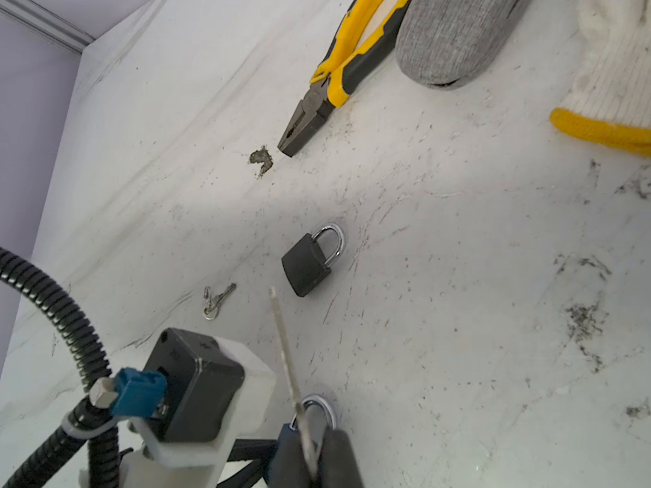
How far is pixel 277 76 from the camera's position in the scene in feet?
1.165

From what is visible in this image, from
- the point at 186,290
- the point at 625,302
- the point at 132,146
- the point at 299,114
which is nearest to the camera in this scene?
the point at 625,302

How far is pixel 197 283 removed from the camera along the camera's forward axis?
364mm

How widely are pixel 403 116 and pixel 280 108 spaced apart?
122mm

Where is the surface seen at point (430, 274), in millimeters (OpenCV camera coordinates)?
(59, 16, 236)

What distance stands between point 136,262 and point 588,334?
41.0 cm

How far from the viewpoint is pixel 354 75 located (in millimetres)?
284

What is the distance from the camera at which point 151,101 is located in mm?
496

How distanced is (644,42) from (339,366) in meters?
0.222

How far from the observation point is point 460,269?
0.743ft

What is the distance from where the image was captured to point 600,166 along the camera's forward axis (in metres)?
0.196

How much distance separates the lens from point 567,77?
8.33 inches

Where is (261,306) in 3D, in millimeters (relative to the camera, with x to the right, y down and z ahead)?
(-50, 44, 312)

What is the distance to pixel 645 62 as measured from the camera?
18.4cm

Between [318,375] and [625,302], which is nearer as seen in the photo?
[625,302]

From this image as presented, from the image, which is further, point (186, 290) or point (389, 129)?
point (186, 290)

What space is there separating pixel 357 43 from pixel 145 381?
0.258 meters

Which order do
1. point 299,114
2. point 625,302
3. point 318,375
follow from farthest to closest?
point 299,114 > point 318,375 > point 625,302

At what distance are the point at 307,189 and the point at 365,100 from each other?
7.4 centimetres

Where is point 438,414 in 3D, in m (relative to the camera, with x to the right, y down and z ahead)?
(0.058, 0.083, 0.220)

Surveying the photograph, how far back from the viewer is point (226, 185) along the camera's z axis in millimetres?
367

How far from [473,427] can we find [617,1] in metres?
0.205

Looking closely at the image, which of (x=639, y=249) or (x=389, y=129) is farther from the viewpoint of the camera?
(x=389, y=129)
